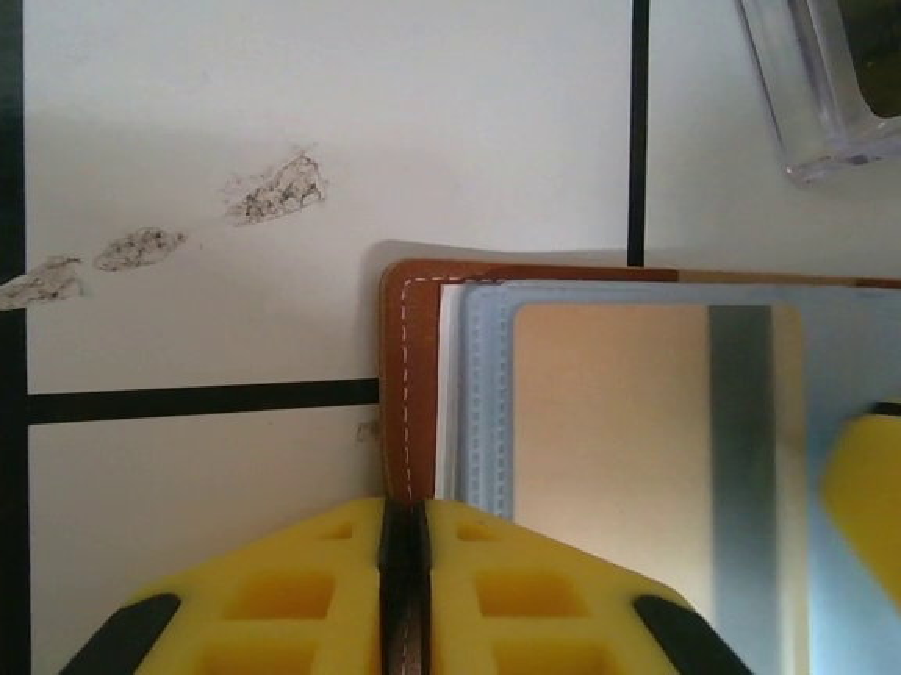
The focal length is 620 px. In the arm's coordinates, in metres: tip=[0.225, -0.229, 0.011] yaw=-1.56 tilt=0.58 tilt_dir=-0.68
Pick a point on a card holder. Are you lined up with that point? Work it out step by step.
Card holder: at (401, 378)
Going straight down, the gripper lands at: (406, 528)
Error right in the picture ≈ -0.001 m
Error up in the picture ≈ 0.023 m
Picture right, in the arm's axes = (cos(yaw), sin(yaw)) = (cos(-1.56), sin(-1.56)) = (0.011, -1.000)
Picture up, in the arm's axes = (-sin(yaw), cos(yaw)) = (1.000, 0.011)
Move = error right × picture right + error up × picture up = -0.001 × (0.011, -1.000) + 0.023 × (1.000, 0.011) = (0.023, 0.001) m
Target = tip + move = (0.225, -0.229) + (0.023, 0.001) = (0.248, -0.228) m
Length of the move = √(0.023² + 0.001²) = 0.023 m
Lined up (within 0.02 m)? 0.023 ≥ 0.02, so no
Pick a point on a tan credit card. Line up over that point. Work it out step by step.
Tan credit card: at (604, 441)
Going straight down, the gripper lands at: (406, 528)
Error right in the picture ≈ 0.031 m
Error up in the picture ≈ 0.013 m
Picture right, in the arm's axes = (cos(yaw), sin(yaw)) = (cos(-1.56), sin(-1.56)) = (0.011, -1.000)
Picture up, in the arm's axes = (-sin(yaw), cos(yaw)) = (1.000, 0.011)
Move = error right × picture right + error up × picture up = 0.031 × (0.011, -1.000) + 0.013 × (1.000, 0.011) = (0.013, -0.031) m
Target = tip + move = (0.225, -0.229) + (0.013, -0.031) = (0.238, -0.260) m
Length of the move = √(0.013² + (-0.031)²) = 0.034 m
Lined up before moving (within 0.02 m)? 0.034 ≥ 0.02, so no
